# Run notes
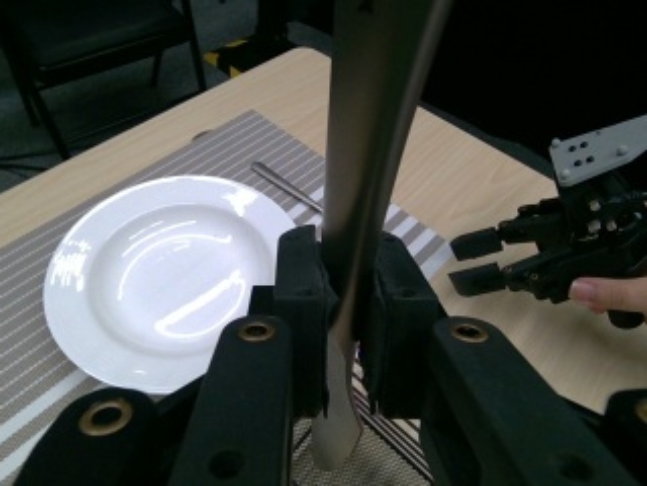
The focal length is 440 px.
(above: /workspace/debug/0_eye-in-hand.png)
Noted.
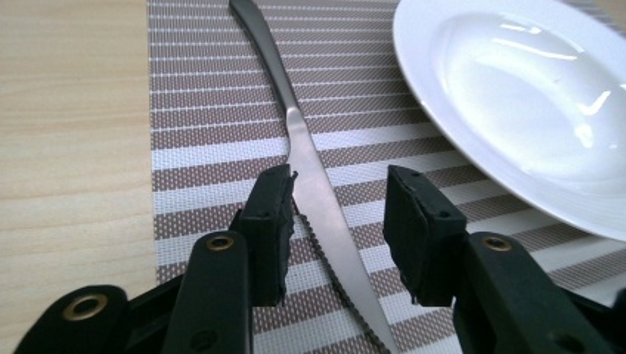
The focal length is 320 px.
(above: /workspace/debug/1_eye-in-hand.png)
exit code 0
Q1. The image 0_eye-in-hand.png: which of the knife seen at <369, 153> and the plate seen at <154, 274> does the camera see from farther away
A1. plate

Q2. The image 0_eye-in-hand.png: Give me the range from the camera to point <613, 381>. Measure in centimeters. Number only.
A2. 37.6

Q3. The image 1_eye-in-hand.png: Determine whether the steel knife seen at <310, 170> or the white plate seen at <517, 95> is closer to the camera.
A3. steel knife

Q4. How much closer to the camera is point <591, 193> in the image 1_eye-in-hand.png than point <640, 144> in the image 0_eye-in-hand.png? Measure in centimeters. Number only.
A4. 12.1

